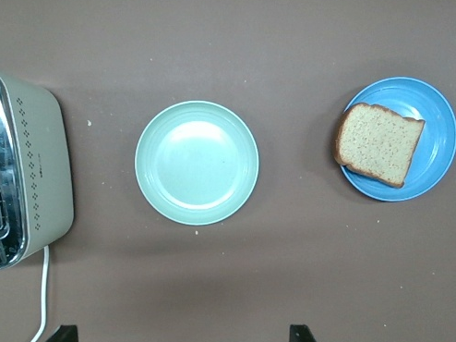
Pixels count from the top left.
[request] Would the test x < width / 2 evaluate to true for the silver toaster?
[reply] Yes.
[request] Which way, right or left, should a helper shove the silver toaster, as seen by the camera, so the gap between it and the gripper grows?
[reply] Left.
